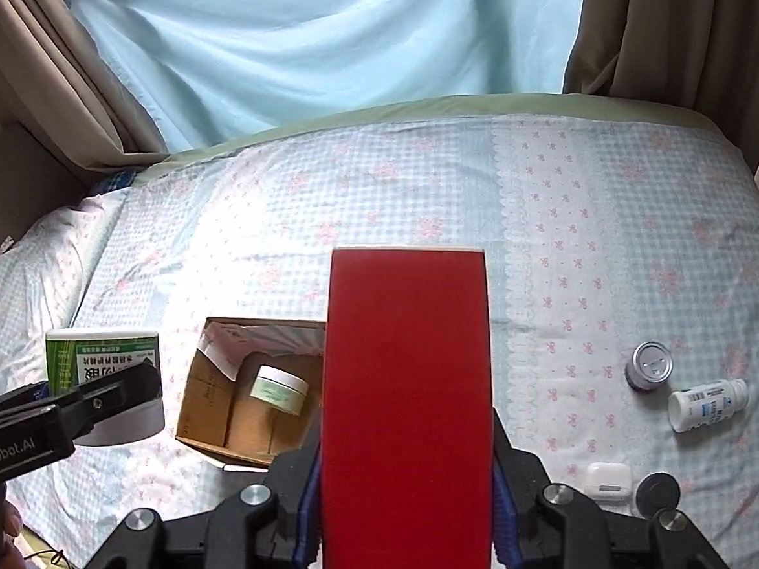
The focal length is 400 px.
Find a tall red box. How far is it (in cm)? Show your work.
Position in the image: (407, 433)
Opposite edges: (321, 442), (492, 445)
Size in the image = sqrt((492 - 321)^2 + (445 - 442)^2) = 171 px
True size: about 4.0 cm
Distance from the camera = focal length * true size / size in the image = 400 * 4.0 / 171 = 9.4 cm
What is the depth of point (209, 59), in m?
0.788
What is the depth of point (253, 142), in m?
0.758
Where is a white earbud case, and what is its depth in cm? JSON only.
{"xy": [609, 479], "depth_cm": 36.0}
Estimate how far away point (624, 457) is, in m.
0.378
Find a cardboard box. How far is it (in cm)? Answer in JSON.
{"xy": [208, 394], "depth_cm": 47.7}
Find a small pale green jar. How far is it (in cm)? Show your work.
Position in the image: (279, 384)
Opposite edges: (254, 380), (305, 400)
Size in the image = sqrt((305 - 254)^2 + (400 - 380)^2) = 55 px
True size: about 6.6 cm
Distance from the camera = focal length * true size / size in the image = 400 * 6.6 / 55 = 48.0 cm
